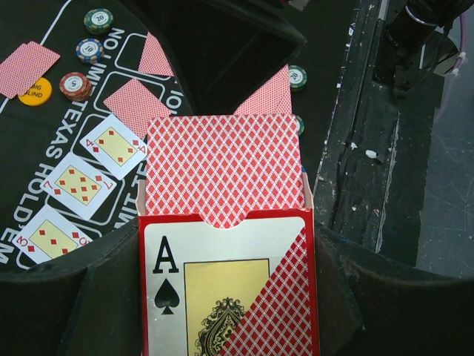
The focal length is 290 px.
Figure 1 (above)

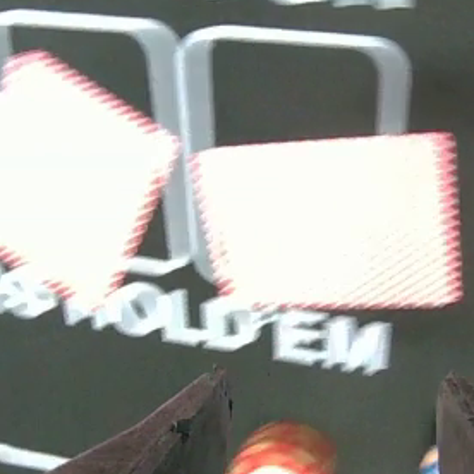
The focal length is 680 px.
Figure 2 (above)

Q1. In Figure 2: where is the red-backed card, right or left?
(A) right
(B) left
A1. (A)

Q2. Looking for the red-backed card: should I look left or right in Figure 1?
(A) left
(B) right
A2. (A)

